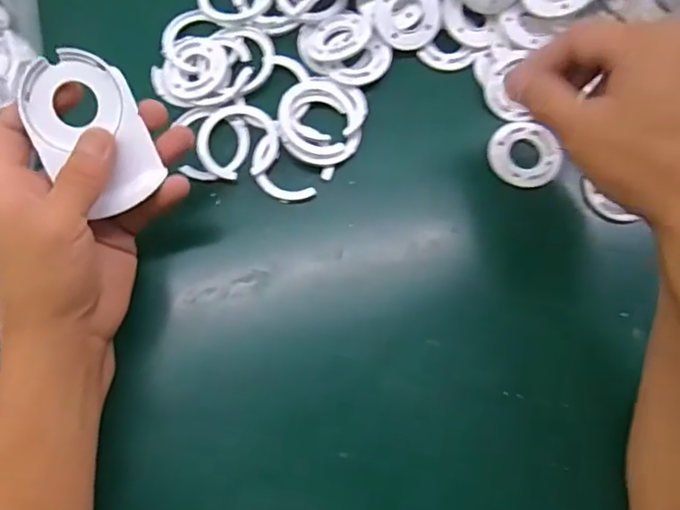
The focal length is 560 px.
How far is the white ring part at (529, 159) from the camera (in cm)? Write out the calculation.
Edge pixels: (486, 155), (563, 155)
Physical size ≈ 4.9 cm
Size in the image = 563 − 486 = 77 px
Distance from the camera = focal length × physical size / size in the image = 560 × 4.9 / 77 = 35.6 cm
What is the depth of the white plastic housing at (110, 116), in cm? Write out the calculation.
Edge pixels: (57, 50), (132, 209)
Physical size ≈ 9.2 cm
Size in the image = √((132 − 57)² + (209 − 50)²) = 176 px
Distance from the camera = focal length × physical size / size in the image = 560 × 9.2 / 176 = 29.3 cm
